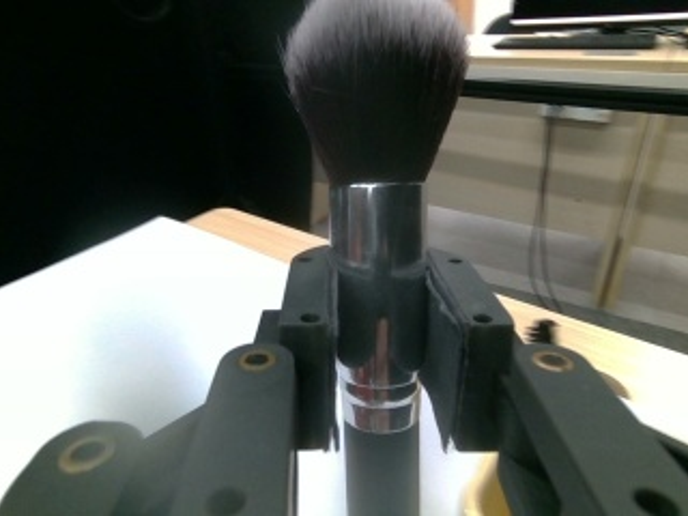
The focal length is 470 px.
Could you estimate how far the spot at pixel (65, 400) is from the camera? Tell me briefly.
Roughly 35.3 cm from the viewpoint.
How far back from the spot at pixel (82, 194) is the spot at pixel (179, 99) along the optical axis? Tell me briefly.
By about 25.3 cm.
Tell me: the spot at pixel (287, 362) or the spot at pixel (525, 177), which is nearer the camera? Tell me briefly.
The spot at pixel (287, 362) is closer.
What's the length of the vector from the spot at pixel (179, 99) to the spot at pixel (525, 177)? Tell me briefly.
About 104.9 cm.
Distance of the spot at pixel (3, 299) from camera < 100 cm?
Yep
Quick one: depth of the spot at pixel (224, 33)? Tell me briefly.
Approximately 138.0 cm.
